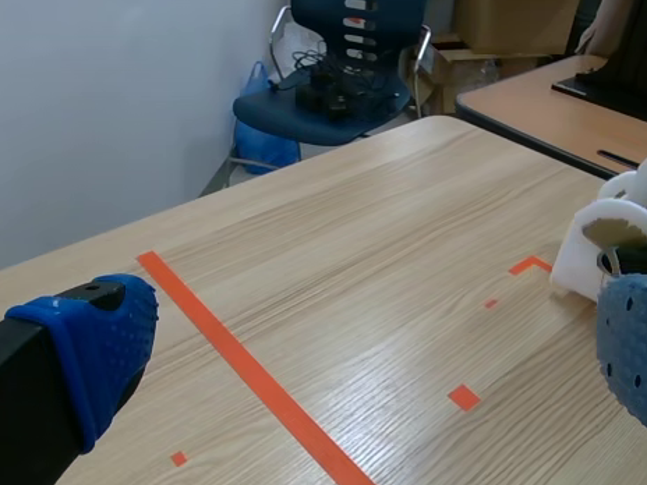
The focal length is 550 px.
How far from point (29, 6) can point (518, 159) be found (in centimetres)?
100.9

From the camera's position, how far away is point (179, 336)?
45.4 centimetres

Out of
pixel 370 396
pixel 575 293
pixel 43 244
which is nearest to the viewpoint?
pixel 370 396

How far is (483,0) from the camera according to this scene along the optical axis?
1992mm

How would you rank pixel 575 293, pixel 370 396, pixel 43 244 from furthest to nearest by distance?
pixel 43 244 > pixel 575 293 > pixel 370 396

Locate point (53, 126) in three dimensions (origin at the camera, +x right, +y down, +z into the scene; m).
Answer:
(-0.608, -0.262, 1.260)

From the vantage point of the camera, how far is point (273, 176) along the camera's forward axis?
668mm

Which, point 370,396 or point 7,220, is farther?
point 7,220

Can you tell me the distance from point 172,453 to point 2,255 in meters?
1.06

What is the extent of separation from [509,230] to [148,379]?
392 mm

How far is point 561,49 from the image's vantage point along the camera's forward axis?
2.11 metres

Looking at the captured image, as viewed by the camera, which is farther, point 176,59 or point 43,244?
point 176,59

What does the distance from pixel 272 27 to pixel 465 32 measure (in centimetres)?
79.1

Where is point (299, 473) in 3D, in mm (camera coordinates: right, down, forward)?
(-16, 154, 356)

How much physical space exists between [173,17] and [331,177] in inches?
41.56

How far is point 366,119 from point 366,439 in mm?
1302

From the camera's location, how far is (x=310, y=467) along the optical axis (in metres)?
0.36

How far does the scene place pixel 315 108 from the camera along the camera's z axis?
1615 mm

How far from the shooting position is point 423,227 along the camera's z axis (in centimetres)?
58.7

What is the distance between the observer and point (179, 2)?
149.9 cm

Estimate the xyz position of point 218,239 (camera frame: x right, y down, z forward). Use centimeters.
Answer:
(-10.7, -0.3, 56.3)

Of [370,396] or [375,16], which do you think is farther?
[375,16]

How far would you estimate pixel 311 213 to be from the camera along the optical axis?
602mm
